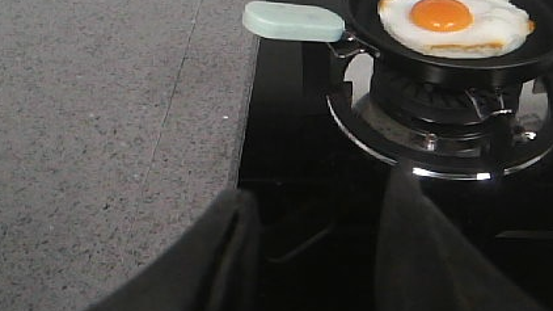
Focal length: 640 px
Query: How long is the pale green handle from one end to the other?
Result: roughly 6.1 cm
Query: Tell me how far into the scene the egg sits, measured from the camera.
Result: roughly 43.5 cm
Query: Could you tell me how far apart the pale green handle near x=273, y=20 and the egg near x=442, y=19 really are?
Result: roughly 13.0 cm
